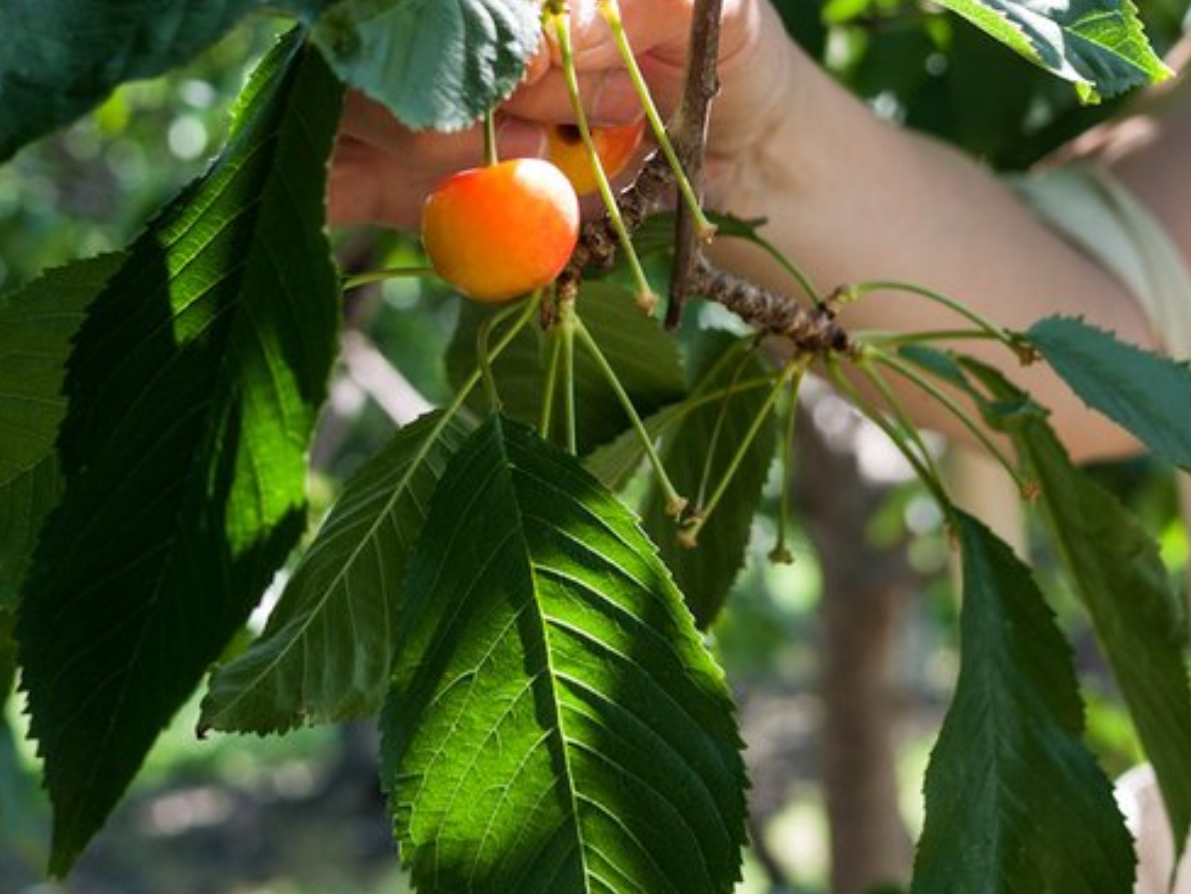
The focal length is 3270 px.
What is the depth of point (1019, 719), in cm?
56.9
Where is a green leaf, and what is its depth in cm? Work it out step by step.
Position in the image: (186, 444)
Edges: (54, 868), (310, 49)
Size in pixels = √((310 − 54)² + (868 − 49)²) = 858 px
True size ≈ 12.7 cm
Depth = focal length × true size ÷ size in pixels = 3270 × 12.7 ÷ 858 = 48.4 cm
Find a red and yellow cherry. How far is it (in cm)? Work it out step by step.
Position in the image: (500, 227)
Edges: (427, 254), (576, 200)
Size in pixels = √((576 − 427)² + (254 − 200)²) = 158 px
True size ≈ 2.4 cm
Depth = focal length × true size ÷ size in pixels = 3270 × 2.4 ÷ 158 = 49.7 cm
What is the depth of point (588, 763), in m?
0.507
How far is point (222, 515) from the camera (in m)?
0.484
